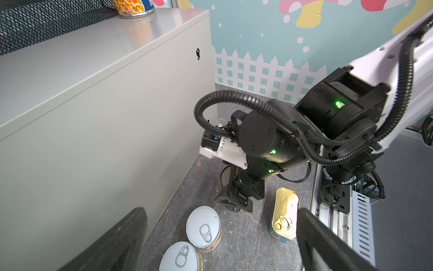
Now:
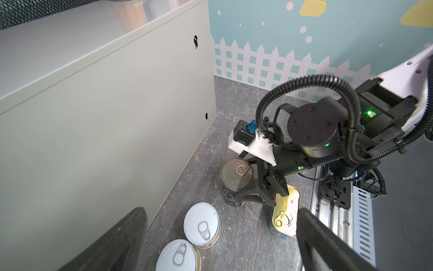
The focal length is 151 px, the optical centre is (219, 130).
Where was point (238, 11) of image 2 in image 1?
[238, 24]
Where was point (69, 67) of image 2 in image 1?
[87, 81]
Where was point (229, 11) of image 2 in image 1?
[229, 23]
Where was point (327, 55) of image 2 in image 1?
[323, 63]
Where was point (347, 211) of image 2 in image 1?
[347, 215]
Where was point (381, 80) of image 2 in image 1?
moved
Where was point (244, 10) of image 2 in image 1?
[243, 22]
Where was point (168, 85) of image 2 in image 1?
[172, 94]
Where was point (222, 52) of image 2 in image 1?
[223, 61]
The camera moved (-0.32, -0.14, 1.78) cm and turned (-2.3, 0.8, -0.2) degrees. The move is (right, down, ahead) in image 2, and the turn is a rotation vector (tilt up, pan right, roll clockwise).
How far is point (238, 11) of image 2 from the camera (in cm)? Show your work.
Same point in image 1: (238, 24)
Lens distortion: small, but non-square pixels can throw off triangulation
Depth ≈ 57.8 cm
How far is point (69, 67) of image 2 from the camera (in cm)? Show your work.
Same point in image 1: (87, 81)
Lens distortion: small, but non-square pixels can throw off triangulation
Depth ≈ 15.3 cm
